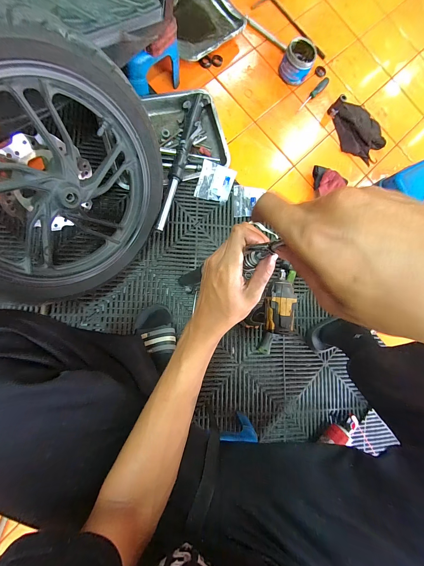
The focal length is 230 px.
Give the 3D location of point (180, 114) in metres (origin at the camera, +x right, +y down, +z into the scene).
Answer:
(-0.098, -0.527, 0.733)

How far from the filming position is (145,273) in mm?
687

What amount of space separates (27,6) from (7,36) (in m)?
0.047

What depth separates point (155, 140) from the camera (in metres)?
0.519

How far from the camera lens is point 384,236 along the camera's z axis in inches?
4.63

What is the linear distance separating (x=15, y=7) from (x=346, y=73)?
1050mm

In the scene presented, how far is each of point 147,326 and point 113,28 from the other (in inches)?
24.34

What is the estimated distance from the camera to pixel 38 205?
0.432m

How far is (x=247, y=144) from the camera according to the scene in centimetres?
78.0

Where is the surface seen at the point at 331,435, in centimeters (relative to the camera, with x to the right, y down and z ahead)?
(34.2, 43.5, 67.3)

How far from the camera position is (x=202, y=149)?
0.740 m

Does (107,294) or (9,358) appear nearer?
(9,358)

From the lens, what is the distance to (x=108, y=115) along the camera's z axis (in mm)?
447

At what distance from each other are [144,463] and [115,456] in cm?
4.8

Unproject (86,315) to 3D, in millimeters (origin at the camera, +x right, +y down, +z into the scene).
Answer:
(-344, 89, 644)

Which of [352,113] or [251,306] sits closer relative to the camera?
[251,306]

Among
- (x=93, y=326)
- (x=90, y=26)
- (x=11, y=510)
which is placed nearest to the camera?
(x=11, y=510)

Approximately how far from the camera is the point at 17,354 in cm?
23.8

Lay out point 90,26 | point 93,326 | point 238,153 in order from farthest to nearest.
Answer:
1. point 238,153
2. point 93,326
3. point 90,26

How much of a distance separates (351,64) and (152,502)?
1.383 meters

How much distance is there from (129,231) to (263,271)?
45.1 centimetres

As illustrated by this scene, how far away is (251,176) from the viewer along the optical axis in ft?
2.544

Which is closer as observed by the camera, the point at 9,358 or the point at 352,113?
the point at 9,358
